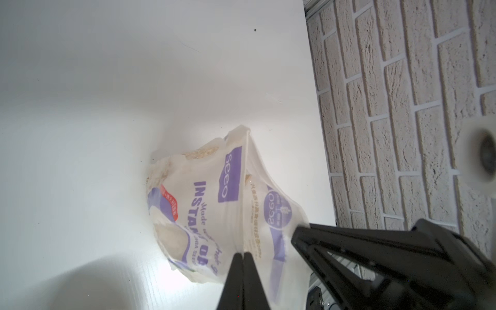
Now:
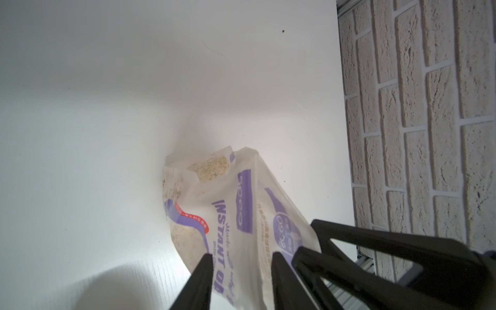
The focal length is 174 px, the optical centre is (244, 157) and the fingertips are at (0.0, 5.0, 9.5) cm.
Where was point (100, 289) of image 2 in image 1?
[78, 283]
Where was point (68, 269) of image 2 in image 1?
[43, 264]
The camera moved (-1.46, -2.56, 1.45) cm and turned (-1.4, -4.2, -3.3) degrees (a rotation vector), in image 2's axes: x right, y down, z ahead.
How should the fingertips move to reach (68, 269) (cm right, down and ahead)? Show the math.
Same point in image 1: (43, 264)
Lens distortion: small
Corrected for the turn = (43, 264) rotated by (1.4, 4.2, 3.3) degrees = (68, 240)
Disparity in y = 240 - 269 = -29 px
Pixels from centre = 240 - 157 = 83 px
Depth = (focal length · move down - pixels from centre · move ahead) / disparity = (174 · (-2.56) - 83 · 1.45) / (-29) = (-445.44 - 120.35) / (-29) = -565.79 / (-29) = 19.5 cm
Right of the camera ≈ -19.9 cm
Down from the camera ≈ 11.7 cm
Offset = (right, down, depth) - fingertips = (-19.9, 11.7, 19.5) - (0.0, 5.0, 9.5) = (-19.9, 6.7, 10.0) cm
Would closing now pinch that exact spot? no
